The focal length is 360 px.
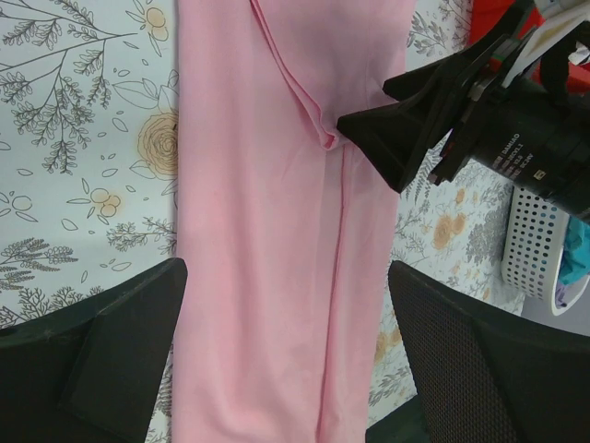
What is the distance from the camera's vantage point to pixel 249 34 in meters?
0.24

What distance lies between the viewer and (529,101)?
0.690 feet

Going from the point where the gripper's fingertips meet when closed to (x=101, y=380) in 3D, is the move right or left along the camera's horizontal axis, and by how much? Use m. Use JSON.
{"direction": "left", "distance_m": 0.043}

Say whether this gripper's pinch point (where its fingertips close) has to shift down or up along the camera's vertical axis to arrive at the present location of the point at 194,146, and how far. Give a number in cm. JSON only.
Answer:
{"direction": "up", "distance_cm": 6.9}

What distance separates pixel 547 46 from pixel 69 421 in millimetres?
243

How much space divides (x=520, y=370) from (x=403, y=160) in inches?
8.36

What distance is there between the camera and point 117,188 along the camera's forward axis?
0.693 feet

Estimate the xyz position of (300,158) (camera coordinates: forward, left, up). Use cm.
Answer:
(29.0, -1.0, 5.3)

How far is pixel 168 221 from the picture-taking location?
0.23m

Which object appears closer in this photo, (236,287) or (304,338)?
(236,287)

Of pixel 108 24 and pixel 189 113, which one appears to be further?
pixel 189 113

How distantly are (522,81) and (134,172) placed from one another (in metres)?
0.24

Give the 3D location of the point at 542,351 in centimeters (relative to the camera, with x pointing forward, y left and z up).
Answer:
(5.9, -4.2, -2.1)

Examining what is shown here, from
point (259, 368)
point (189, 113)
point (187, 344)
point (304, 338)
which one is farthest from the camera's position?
point (304, 338)

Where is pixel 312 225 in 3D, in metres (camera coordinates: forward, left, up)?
(0.314, -0.022, -0.001)

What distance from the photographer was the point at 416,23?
13.77 inches

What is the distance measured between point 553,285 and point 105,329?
62.0cm

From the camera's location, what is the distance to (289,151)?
0.926ft

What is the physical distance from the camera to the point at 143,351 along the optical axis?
0.355 feet

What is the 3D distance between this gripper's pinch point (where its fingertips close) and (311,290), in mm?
187

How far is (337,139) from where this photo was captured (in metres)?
0.30

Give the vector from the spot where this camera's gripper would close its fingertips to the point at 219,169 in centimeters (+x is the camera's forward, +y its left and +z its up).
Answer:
(9.9, 4.5, 5.6)

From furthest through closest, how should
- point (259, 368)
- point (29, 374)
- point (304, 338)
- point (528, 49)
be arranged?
point (304, 338) > point (259, 368) > point (528, 49) > point (29, 374)

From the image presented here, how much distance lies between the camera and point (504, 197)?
1.852 feet

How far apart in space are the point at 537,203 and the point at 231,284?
496 mm

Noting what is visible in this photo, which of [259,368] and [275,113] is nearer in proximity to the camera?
[275,113]

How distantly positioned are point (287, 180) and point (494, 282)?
0.49 metres
